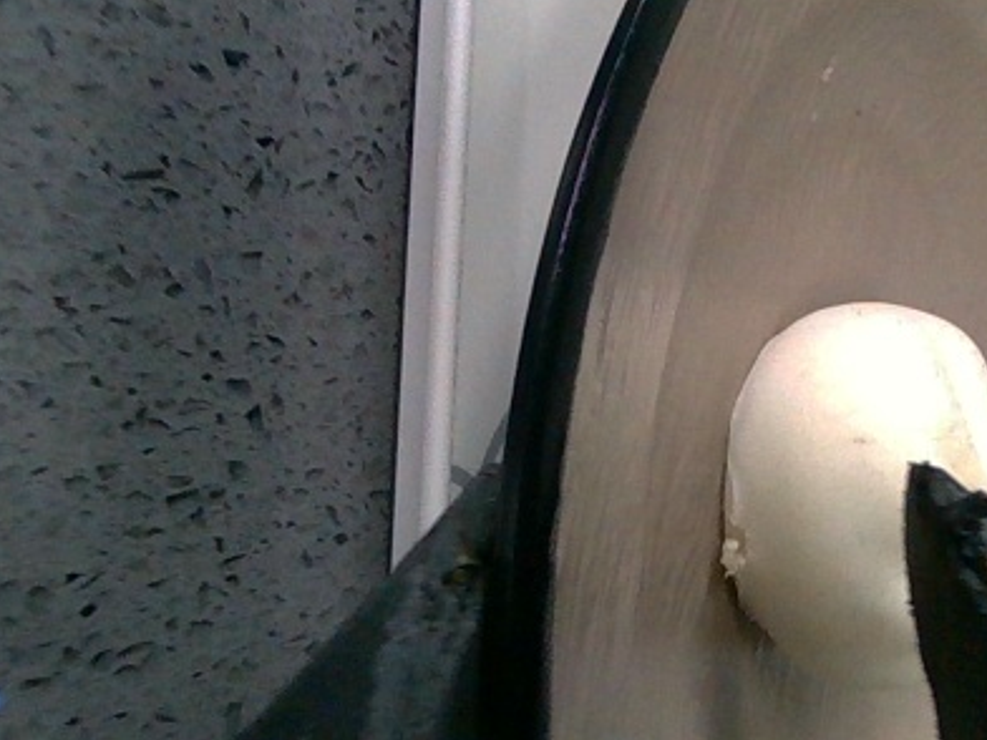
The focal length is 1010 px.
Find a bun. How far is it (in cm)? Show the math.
Position in the image: (854, 461)
Endpoints: (749, 614), (980, 355)
Apparent size = √((980 − 749)² + (614 − 355)²) = 347 px
Real size ≈ 4.9 cm
Distance = focal length × real size / apparent size = 1010 × 4.9 / 347 = 14.3 cm
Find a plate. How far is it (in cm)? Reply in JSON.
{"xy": [867, 84], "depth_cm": 16.6}
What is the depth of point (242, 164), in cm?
11.5
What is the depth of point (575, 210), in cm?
8.5
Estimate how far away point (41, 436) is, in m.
0.098
